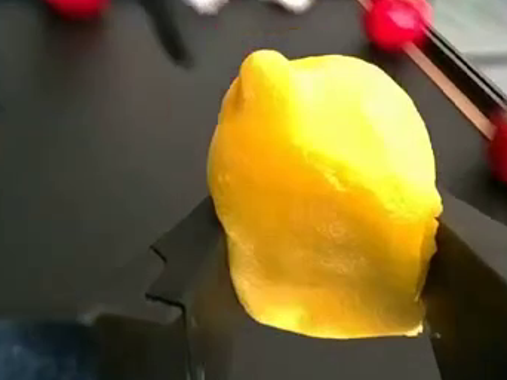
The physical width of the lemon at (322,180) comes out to 41 millimeters.
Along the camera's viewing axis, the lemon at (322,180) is 77 millimeters out.
